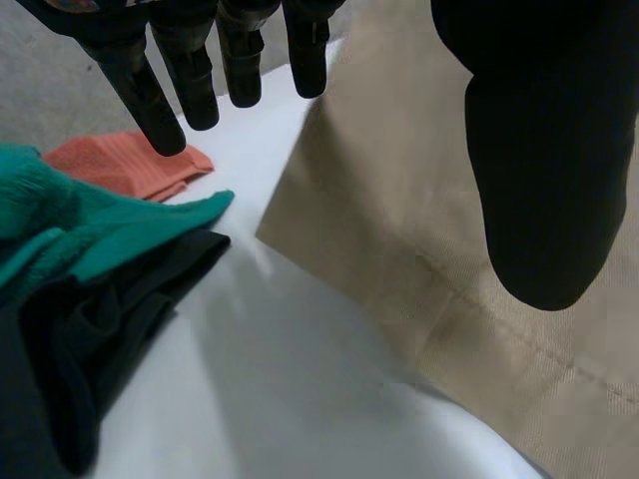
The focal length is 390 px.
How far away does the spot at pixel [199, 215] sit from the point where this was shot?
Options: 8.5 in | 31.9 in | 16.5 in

8.5 in

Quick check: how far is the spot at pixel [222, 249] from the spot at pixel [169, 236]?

1.1 in

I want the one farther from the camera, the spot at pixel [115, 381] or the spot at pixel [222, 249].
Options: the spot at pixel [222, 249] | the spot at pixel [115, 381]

the spot at pixel [222, 249]

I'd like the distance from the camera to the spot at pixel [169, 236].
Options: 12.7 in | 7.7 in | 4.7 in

7.7 in

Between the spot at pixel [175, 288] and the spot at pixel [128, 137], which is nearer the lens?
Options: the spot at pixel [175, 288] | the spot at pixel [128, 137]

the spot at pixel [175, 288]

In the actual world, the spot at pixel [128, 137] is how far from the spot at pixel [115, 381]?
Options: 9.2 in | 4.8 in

9.2 in

